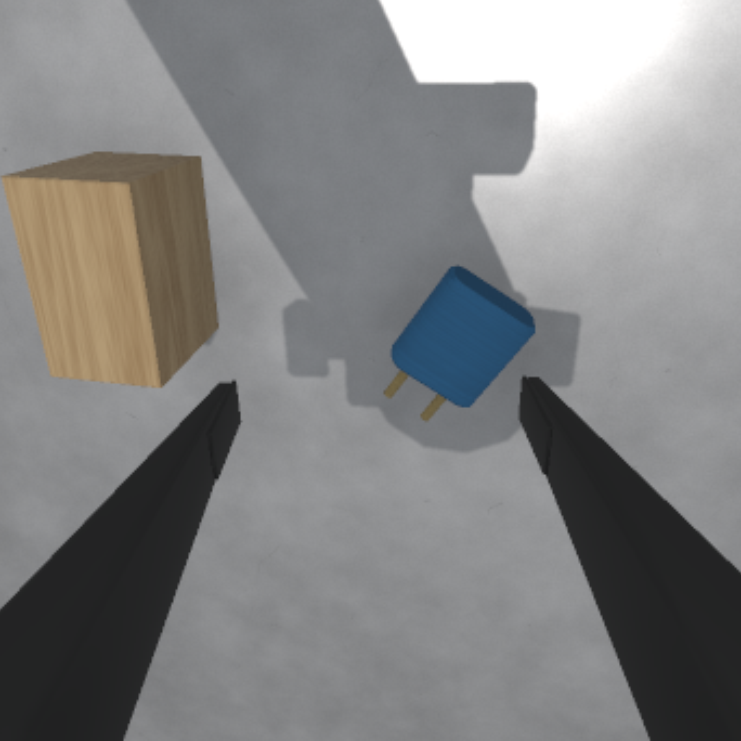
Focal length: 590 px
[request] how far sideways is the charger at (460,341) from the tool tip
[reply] That's 0.03 m right.
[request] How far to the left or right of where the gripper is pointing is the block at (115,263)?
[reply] For the block at (115,263): 0.09 m left.
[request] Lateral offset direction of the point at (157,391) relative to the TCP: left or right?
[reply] Left, as far as I can tell.
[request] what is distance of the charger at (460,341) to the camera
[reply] Depth: 0.23 m.
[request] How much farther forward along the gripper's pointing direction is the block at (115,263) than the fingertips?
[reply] It's 0.05 m.
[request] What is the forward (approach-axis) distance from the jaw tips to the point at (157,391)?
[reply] 0.11 m forward.
